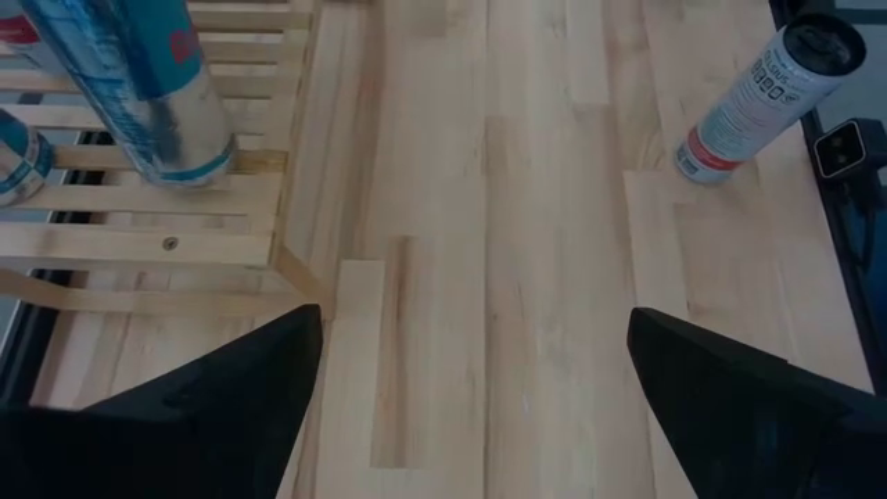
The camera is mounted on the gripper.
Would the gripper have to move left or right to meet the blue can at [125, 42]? Looks like left.
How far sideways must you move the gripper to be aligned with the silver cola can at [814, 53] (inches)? About 9.7 in to the right, I think.
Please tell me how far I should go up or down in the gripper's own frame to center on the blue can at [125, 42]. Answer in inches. Move 2.9 in up.
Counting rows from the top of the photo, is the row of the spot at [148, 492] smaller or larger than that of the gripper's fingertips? The row number is larger for the spot at [148, 492].
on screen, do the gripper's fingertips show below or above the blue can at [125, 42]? The gripper's fingertips appear below the blue can at [125, 42] in the shot.
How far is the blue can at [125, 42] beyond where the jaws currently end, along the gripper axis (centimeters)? 8.9 cm from the fingertips.
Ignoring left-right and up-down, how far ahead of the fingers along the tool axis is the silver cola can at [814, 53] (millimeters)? About 243 mm along the axis.
